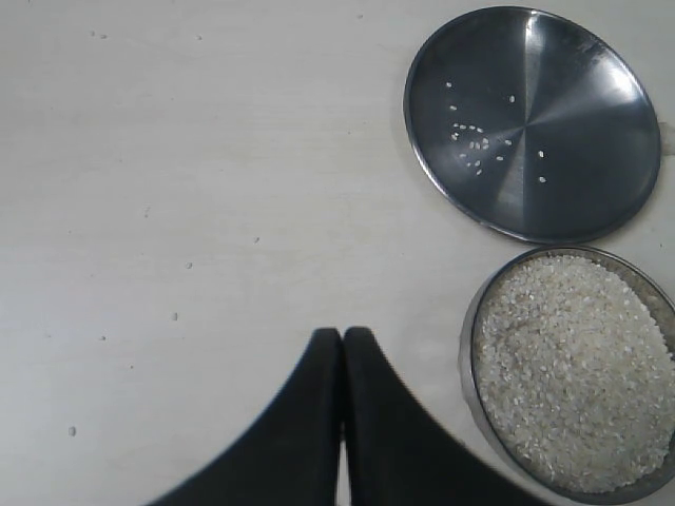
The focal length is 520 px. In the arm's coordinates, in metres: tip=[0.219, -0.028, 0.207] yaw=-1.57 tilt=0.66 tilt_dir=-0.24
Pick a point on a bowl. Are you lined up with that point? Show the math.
Bowl: pixel (661, 310)
Going straight down, the gripper lands at: (273, 373)
Gap right in the picture ≈ 0.229 m
Gap up in the picture ≈ 0.039 m
Picture right, in the arm's axes = (cos(yaw), sin(yaw)) = (cos(-1.57), sin(-1.57)) = (0.001, -1.000)
Picture up, in the arm's axes = (-sin(yaw), cos(yaw)) = (1.000, 0.001)
Move = gap right · picture right + gap up · picture up = 0.229 · (0.001, -1.000) + 0.039 · (1.000, 0.001) = (0.039, -0.229) m
Target = tip + move = (0.219, -0.028) + (0.039, -0.229) = (0.258, -0.257) m
Length of the move = √(0.039² + (-0.229)²) = 0.232 m
Lined up (within 0.02 m)? 0.232 ≥ 0.02, so no
